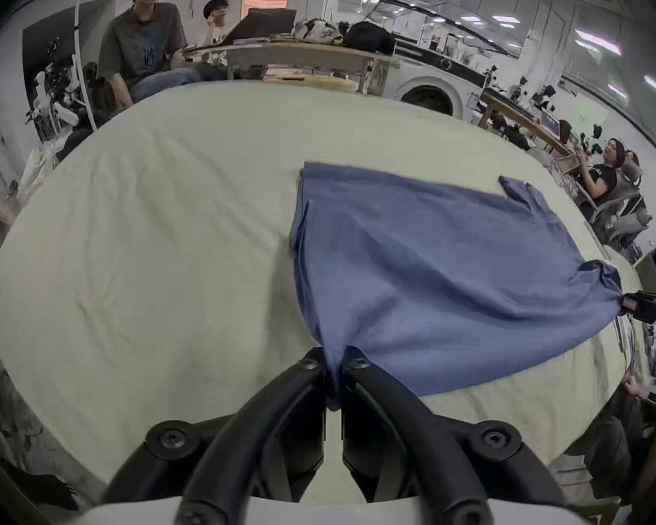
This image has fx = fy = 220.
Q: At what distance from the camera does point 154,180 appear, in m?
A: Approximately 0.247 m.
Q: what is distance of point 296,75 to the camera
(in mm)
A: The camera is 1270 mm from point 296,75.
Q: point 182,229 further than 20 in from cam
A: no
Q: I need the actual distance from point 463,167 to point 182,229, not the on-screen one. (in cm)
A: Looks like 54.0 cm.
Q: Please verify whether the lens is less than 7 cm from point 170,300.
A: no
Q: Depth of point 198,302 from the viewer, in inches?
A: Maybe 6.7 in.
